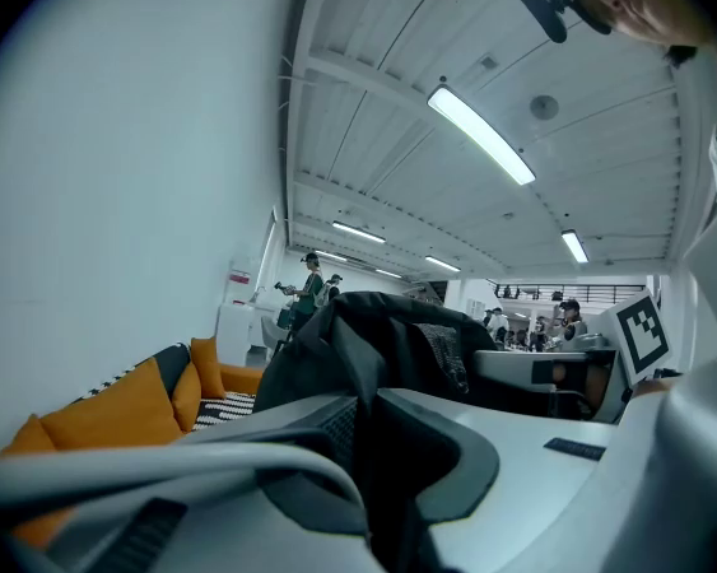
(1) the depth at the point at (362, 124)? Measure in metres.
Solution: 1.62 metres.
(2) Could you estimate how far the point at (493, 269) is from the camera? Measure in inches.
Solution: I'd estimate 162 inches.
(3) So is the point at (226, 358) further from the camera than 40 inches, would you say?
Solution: Yep
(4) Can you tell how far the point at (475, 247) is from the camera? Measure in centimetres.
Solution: 369 centimetres or so.
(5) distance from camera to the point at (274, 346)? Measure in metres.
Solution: 1.65 metres, roughly.
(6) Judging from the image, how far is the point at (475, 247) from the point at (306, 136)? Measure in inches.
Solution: I'd say 146 inches.
